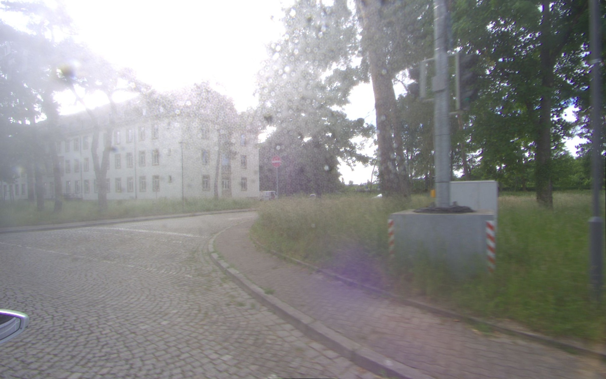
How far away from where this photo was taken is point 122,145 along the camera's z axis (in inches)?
1853

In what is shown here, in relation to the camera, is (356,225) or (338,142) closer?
(356,225)

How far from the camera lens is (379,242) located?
16.3 ft

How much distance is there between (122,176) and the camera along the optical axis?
155 ft

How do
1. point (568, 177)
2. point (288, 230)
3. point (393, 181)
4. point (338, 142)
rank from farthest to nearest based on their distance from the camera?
point (568, 177) → point (338, 142) → point (393, 181) → point (288, 230)

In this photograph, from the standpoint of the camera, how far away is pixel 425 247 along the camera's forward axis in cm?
441

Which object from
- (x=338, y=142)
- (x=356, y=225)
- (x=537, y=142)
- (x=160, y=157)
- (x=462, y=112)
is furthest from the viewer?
(x=160, y=157)

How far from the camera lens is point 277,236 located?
8532 mm

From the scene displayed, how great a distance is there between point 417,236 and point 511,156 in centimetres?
1318

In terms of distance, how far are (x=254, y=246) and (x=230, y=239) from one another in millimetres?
1822

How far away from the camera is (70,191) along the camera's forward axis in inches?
2167

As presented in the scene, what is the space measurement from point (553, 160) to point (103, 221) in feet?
76.7

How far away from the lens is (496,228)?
13.3 ft

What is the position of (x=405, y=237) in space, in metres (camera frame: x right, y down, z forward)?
(1.52, 0.61, 4.62)

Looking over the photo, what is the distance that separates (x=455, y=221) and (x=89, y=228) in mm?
16365

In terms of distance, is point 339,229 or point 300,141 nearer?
point 339,229

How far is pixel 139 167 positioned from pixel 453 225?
4849 cm

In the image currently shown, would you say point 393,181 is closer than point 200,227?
Yes

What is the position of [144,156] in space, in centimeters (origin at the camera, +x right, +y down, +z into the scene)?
(-2296, -543, 4471)

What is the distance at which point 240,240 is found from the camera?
10.1 metres

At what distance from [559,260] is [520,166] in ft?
46.3

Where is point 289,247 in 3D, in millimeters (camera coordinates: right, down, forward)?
(-339, 1202, 7388)

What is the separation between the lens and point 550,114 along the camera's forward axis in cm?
1397
